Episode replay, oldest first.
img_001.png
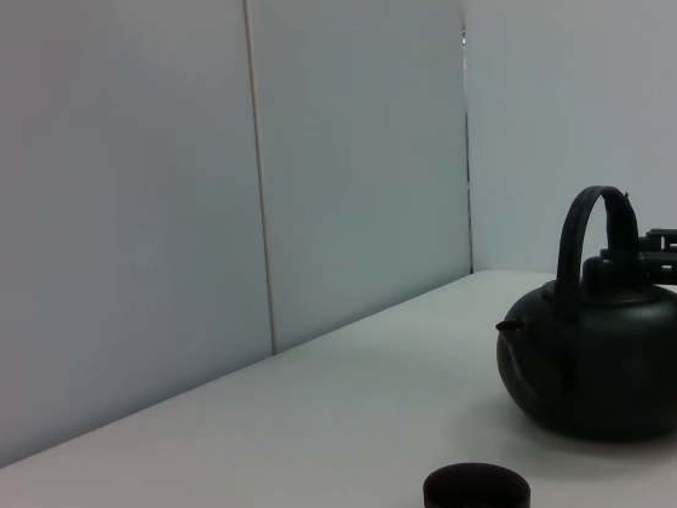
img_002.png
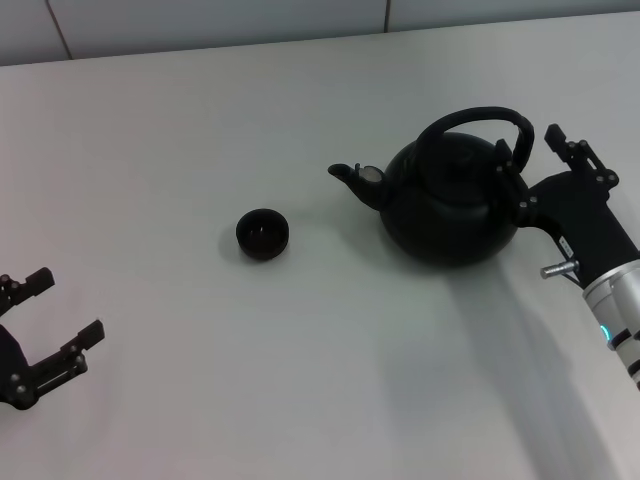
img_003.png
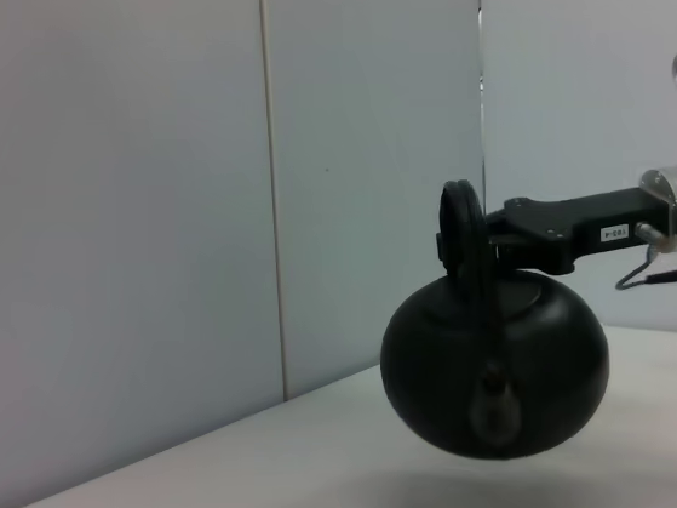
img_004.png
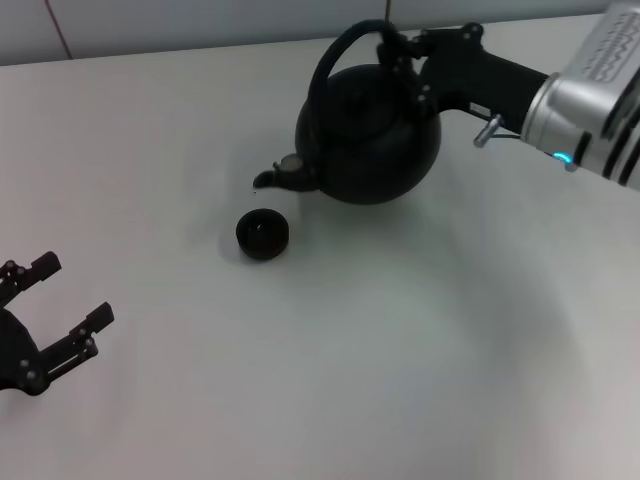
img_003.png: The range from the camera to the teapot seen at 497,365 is 372 millimetres.
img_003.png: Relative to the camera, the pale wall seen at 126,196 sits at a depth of 542 millimetres.
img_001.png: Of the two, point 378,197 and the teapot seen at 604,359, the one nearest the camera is the teapot seen at 604,359.
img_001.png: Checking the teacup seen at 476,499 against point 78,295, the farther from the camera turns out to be point 78,295.
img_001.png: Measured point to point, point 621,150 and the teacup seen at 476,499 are 590 millimetres apart.
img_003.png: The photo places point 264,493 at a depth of 491 millimetres.
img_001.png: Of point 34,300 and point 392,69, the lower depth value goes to point 34,300.
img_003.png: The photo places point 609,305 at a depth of 899 millimetres.
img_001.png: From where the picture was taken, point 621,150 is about 861 millimetres away.
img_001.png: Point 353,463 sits 458 millimetres from the camera.
